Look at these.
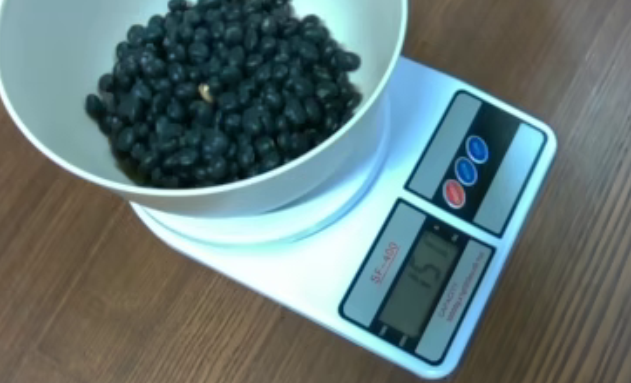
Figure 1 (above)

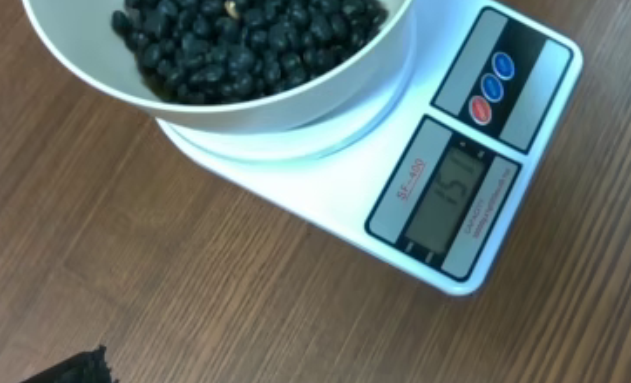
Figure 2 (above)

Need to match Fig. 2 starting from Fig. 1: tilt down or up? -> Down
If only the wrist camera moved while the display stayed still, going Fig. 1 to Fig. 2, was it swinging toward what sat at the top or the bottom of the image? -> The bottom
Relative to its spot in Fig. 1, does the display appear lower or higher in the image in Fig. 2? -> Higher
